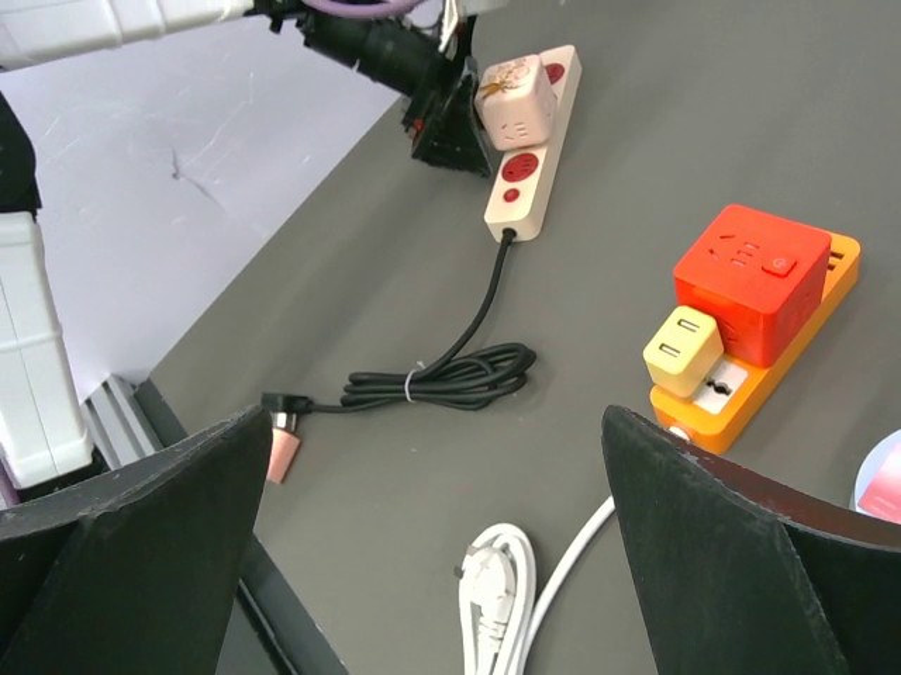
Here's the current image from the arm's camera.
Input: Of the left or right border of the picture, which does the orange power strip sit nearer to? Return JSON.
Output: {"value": "right"}
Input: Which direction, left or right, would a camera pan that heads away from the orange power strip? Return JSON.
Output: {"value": "left"}
